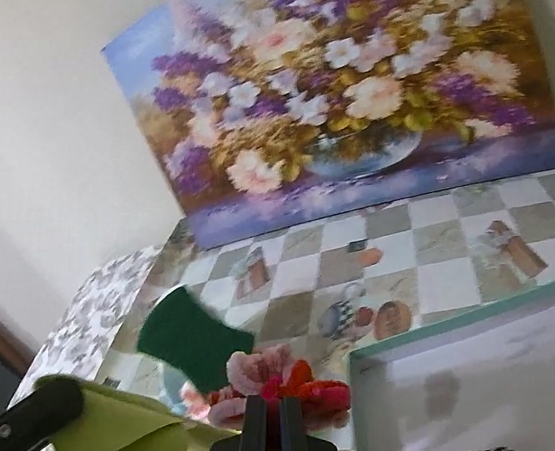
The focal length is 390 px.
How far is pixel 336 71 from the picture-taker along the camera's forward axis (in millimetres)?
473

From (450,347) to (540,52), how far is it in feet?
1.27

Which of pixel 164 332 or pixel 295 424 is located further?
pixel 164 332

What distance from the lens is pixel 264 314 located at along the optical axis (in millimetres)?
452

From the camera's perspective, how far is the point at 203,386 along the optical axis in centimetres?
30.1

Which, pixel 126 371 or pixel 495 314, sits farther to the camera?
pixel 126 371

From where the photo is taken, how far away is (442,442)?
23.4cm

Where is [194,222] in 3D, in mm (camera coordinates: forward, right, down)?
(632, -136, -7)

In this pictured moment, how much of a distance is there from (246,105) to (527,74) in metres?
0.38

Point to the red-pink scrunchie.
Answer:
[292,386]

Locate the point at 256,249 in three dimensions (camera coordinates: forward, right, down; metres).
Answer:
(0.579, -0.031, 0.035)

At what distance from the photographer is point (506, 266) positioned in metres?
0.34

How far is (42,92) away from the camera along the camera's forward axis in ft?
2.10

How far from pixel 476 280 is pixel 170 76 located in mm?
485

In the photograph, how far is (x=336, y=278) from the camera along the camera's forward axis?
1.454 feet

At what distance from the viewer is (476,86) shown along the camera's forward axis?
423mm

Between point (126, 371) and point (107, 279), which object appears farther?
point (107, 279)

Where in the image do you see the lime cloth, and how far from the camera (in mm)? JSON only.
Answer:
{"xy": [122, 437], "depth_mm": 129}

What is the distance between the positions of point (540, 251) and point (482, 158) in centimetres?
16.7
